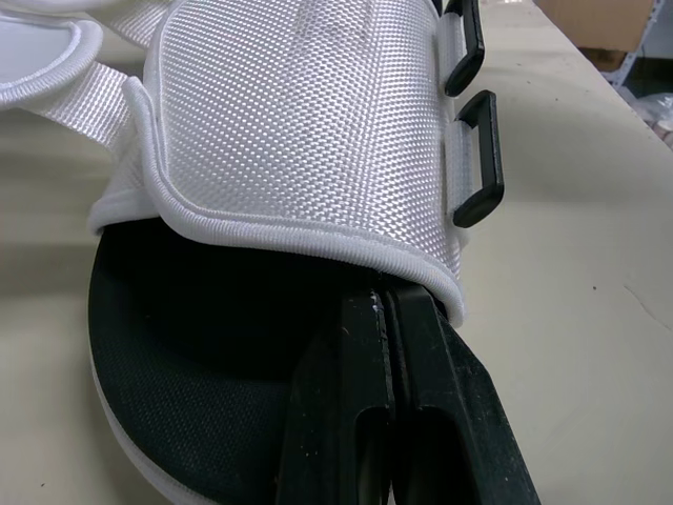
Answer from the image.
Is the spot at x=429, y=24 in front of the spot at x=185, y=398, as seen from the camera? Nope
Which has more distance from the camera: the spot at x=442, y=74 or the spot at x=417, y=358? spot at x=442, y=74
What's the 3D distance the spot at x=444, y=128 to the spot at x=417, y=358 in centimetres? 6.8
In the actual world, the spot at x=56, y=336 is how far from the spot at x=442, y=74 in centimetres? 12.0
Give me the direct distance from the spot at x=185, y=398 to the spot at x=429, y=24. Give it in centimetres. 11.7
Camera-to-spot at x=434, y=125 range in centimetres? 10.4
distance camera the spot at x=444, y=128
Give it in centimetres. 10.7
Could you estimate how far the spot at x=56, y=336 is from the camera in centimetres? 10.0
